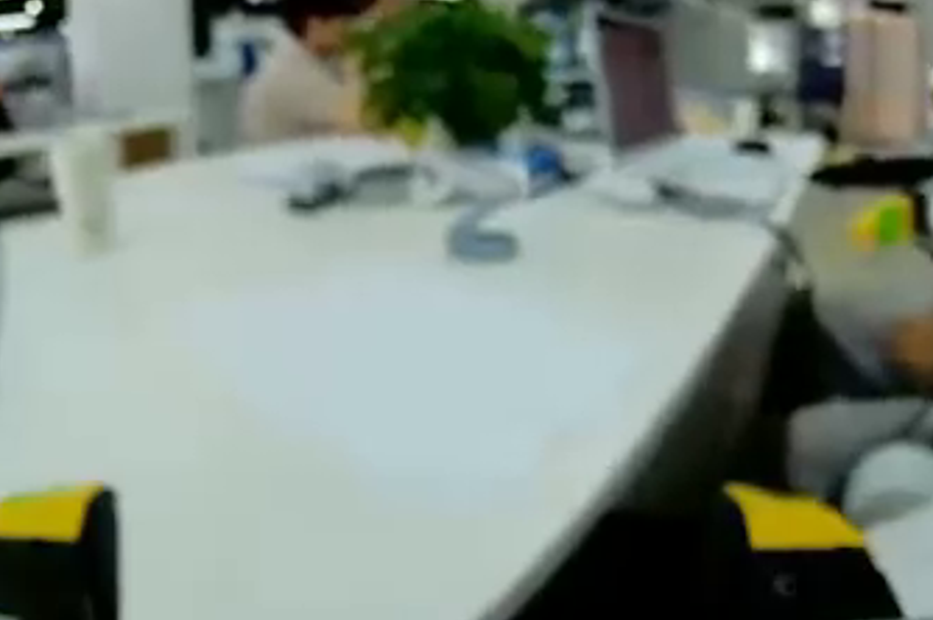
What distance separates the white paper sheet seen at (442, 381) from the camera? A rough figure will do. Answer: 356 millimeters.
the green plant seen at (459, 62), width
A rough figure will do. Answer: 259 millimeters.
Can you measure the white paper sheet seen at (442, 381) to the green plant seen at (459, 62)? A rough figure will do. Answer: 543 millimeters.
